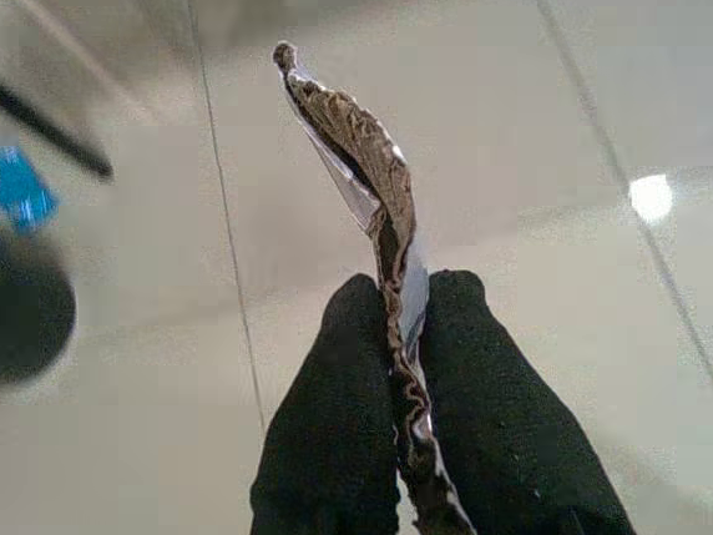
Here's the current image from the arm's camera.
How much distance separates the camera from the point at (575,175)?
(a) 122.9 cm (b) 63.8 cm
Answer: b
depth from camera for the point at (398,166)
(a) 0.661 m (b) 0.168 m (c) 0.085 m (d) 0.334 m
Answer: c
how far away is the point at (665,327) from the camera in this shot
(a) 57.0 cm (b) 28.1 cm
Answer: a
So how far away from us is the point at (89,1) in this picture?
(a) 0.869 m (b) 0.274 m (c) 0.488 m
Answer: a
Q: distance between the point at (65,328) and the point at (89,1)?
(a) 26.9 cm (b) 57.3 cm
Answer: b
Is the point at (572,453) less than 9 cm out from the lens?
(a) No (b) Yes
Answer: b
